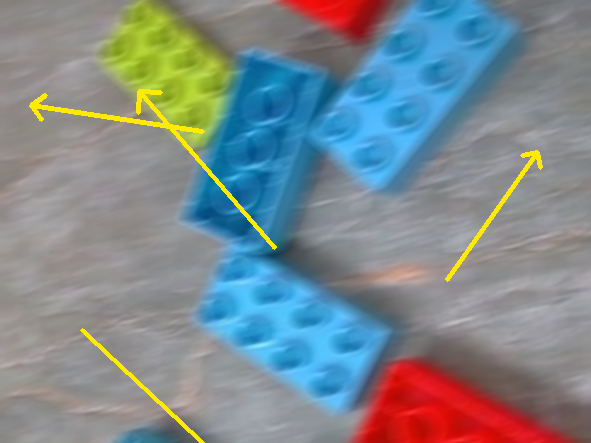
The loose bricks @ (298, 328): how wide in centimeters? 3.1
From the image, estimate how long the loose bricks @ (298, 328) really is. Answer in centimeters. 6.5
